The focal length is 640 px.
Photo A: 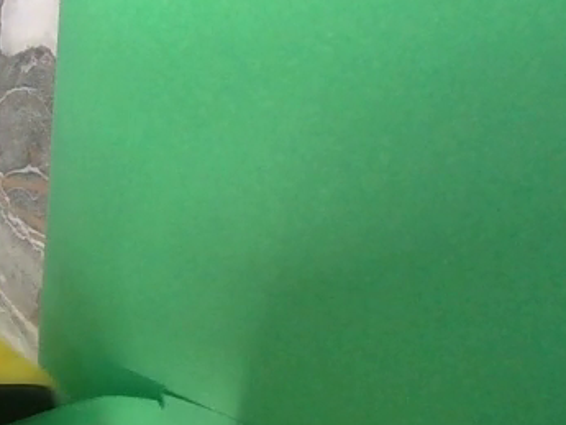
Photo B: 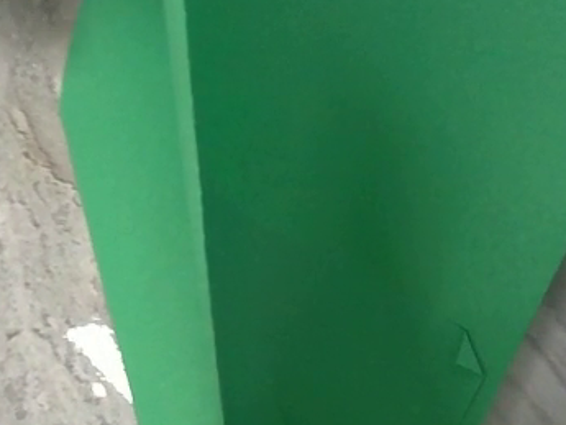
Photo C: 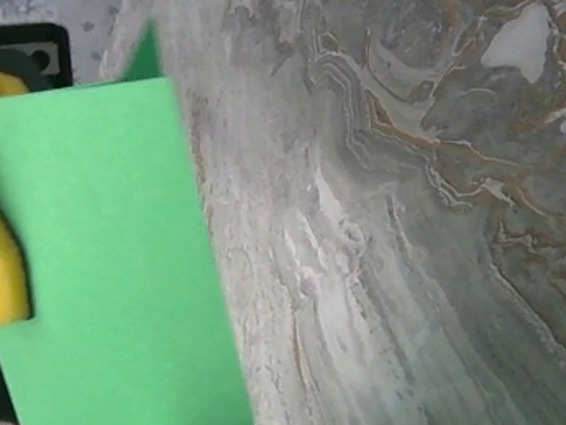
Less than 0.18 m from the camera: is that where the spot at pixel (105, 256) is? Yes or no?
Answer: yes
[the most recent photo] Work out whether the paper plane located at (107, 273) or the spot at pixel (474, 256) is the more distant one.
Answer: the spot at pixel (474, 256)
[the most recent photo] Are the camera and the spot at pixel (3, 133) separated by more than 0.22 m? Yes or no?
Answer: no
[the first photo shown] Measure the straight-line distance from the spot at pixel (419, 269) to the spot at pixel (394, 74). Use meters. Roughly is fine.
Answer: 0.02 m
